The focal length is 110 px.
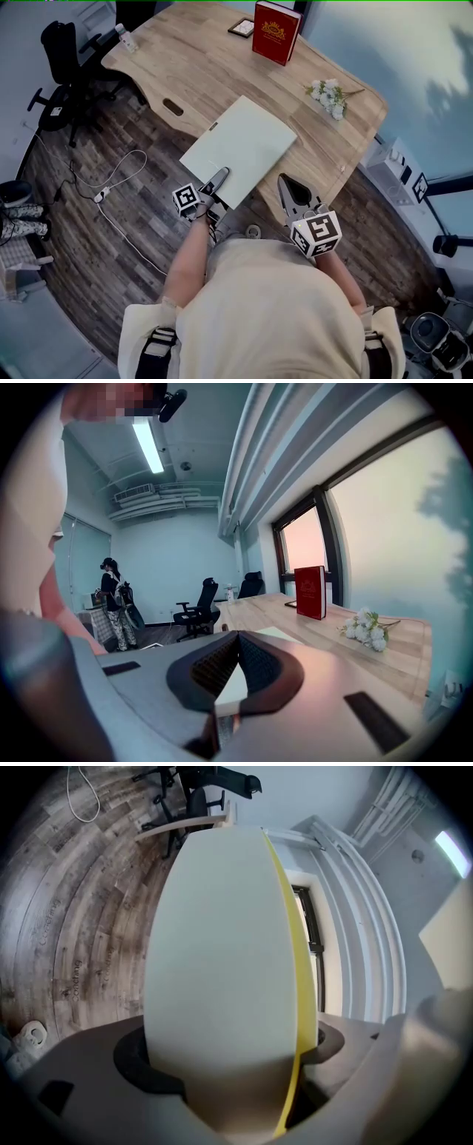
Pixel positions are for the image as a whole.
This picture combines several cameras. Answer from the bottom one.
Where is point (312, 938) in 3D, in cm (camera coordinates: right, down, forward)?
(92.2, -18.8, 118.8)

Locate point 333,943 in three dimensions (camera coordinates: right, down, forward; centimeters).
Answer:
(103.4, -11.8, 95.6)

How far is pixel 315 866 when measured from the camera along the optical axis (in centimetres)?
112.1

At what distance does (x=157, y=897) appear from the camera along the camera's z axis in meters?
0.91

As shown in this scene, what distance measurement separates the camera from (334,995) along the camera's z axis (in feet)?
2.98

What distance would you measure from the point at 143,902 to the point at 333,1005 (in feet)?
6.88

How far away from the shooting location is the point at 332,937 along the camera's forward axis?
0.98 m

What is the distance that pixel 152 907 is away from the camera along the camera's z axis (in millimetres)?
879

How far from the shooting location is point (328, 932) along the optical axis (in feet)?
3.37

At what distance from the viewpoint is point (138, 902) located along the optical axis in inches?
27.51

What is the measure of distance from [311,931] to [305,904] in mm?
392

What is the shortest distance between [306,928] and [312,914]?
0.23 m

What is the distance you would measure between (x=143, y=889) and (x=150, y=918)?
279 millimetres

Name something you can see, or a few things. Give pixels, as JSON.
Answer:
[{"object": "folder", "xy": [221, 951]}]

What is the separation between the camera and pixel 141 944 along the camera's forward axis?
2.659 feet
